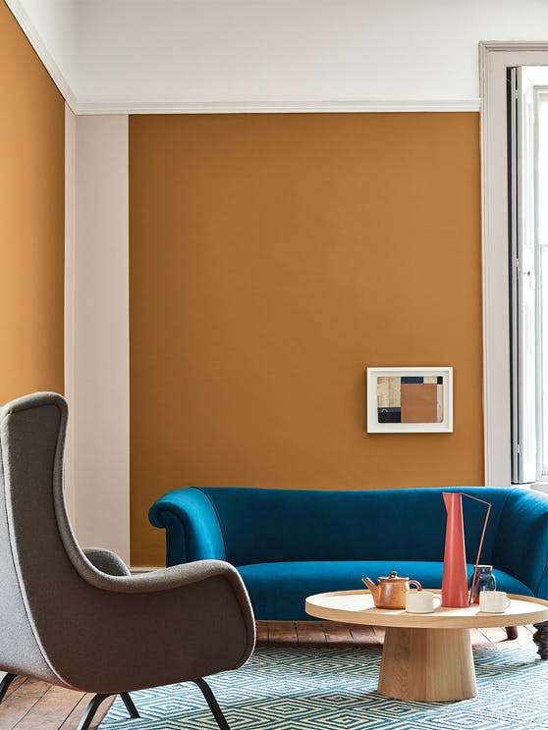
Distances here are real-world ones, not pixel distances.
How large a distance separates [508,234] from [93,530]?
9.71 ft

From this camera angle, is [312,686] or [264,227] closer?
[312,686]

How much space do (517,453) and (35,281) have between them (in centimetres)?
284

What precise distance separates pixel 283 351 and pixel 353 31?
1.94m

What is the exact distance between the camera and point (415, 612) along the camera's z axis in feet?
10.9

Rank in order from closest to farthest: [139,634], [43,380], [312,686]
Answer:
[139,634] → [312,686] → [43,380]

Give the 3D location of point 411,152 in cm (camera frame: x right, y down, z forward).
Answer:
(81, -125, 538)

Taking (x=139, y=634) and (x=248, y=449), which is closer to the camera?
(x=139, y=634)

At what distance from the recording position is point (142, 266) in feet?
17.6

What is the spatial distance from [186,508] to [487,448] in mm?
1978

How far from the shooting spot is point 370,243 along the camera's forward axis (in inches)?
211

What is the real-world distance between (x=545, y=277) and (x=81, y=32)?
3.18 m

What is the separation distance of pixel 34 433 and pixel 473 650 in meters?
2.66

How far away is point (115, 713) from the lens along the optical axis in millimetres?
3242

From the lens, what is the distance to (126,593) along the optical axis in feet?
8.16

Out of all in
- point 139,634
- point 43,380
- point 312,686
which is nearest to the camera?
point 139,634

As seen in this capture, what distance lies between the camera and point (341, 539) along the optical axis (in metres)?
4.74

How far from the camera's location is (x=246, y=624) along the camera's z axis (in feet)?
8.80

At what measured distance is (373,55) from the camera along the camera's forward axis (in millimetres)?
5406

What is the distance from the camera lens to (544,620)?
3.39m

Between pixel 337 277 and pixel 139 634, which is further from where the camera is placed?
pixel 337 277

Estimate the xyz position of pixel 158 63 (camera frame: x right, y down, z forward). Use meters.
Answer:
(-0.68, -1.78, 5.41)

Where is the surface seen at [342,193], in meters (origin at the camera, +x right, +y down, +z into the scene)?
(0.40, -1.00, 5.37)
